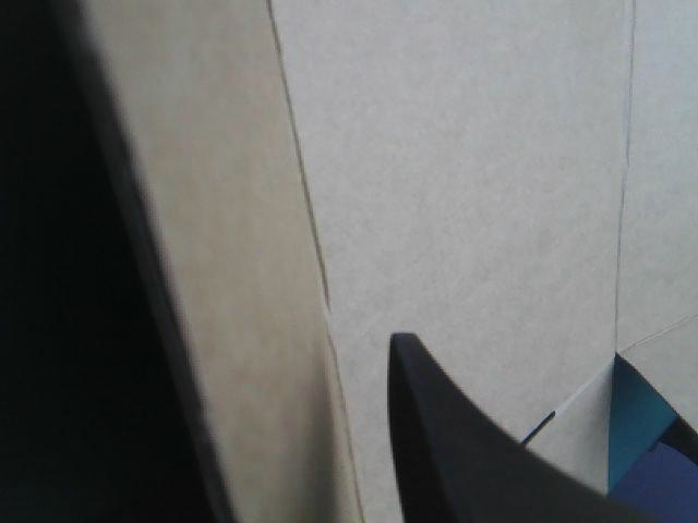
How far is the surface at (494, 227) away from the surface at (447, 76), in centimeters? roughly 6.2 cm
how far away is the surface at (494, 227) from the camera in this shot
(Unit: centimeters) Its depth is about 20.6 cm.
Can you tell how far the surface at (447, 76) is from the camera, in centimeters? I'd estimate 17.5 cm.
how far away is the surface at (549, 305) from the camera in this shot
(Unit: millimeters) Close to 243 mm.
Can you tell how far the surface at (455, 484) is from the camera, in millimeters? Roughly 65 mm.
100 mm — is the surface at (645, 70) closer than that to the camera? no
